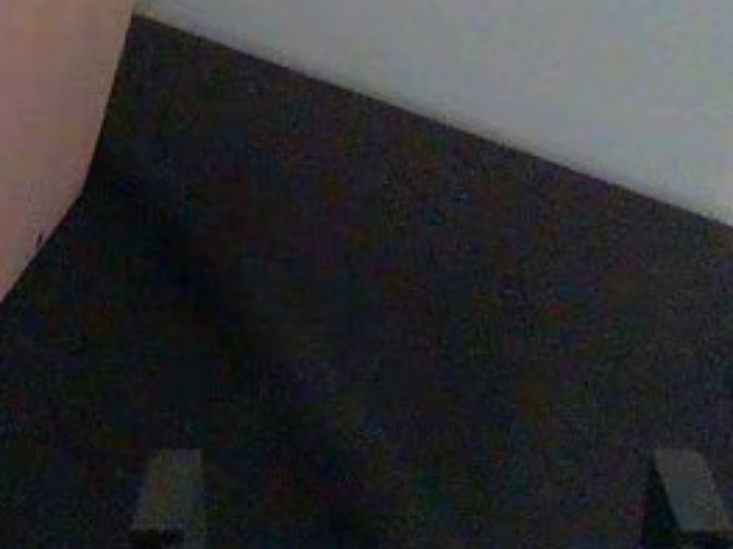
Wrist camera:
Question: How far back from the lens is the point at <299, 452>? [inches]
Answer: About 10.9 inches from the camera.

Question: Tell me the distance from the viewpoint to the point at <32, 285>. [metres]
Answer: The point at <32, 285> sits about 0.279 metres away.

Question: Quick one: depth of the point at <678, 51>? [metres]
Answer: 0.382 metres, roughly.

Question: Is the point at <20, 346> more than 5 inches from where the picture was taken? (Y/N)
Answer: Y.

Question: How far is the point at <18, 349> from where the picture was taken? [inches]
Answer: That's 10.4 inches.

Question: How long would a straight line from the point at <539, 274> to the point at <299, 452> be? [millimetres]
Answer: Straight line: 118 millimetres.

